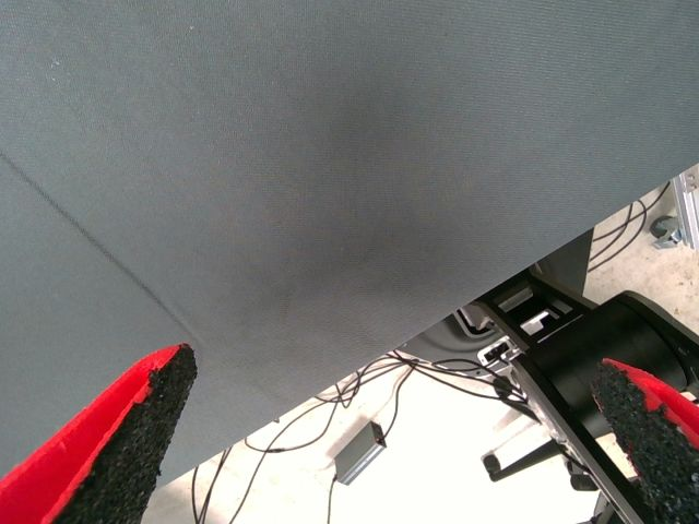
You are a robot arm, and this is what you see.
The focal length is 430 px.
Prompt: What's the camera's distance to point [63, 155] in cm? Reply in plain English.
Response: Roughly 17.1 centimeters.

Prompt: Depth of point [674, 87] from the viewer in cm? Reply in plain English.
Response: It's about 20.7 centimeters away.

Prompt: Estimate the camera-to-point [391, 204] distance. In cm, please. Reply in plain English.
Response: About 20.6 centimeters.

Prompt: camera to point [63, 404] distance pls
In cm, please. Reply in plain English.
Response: Somewhere near 21.9 centimeters.

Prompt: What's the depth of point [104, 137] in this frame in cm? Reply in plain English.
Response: 17.1 centimeters.

